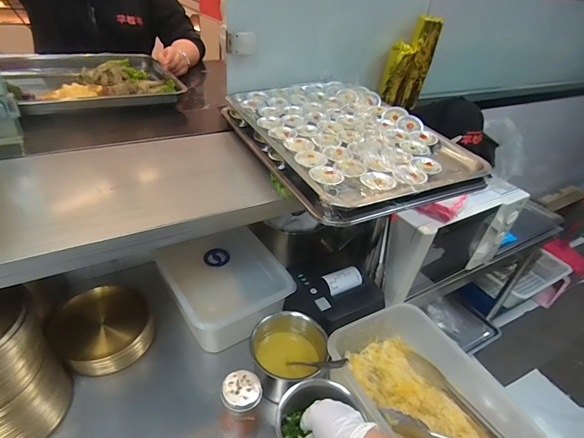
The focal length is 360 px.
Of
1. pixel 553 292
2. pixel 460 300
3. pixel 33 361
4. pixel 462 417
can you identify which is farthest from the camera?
pixel 553 292

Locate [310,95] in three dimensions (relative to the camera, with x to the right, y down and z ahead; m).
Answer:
(0.044, -0.297, 0.873)

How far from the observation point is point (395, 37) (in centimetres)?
101.1

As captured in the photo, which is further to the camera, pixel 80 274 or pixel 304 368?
pixel 80 274

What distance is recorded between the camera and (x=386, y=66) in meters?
1.040

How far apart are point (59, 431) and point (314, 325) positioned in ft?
1.489

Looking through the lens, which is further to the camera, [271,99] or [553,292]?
[553,292]

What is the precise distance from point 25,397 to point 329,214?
21.04 inches

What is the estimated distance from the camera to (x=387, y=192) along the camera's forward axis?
1.782 ft

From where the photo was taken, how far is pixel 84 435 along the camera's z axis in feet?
1.923

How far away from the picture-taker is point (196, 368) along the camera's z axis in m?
0.705

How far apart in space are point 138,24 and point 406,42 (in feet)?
2.801

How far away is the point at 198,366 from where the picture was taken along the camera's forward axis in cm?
71.0

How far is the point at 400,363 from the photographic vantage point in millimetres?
691

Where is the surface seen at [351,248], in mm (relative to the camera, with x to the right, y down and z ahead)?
(144, 71, 884)

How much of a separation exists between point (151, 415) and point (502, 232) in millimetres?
1011

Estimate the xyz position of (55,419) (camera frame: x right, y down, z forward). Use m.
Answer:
(-0.384, 0.326, 0.589)

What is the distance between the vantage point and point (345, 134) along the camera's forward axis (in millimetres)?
707

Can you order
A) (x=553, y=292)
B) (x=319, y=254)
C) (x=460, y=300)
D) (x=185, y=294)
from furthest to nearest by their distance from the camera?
(x=553, y=292)
(x=460, y=300)
(x=319, y=254)
(x=185, y=294)

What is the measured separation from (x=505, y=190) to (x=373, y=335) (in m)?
0.605

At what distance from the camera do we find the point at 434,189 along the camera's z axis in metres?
0.568

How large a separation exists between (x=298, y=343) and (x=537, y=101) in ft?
4.922
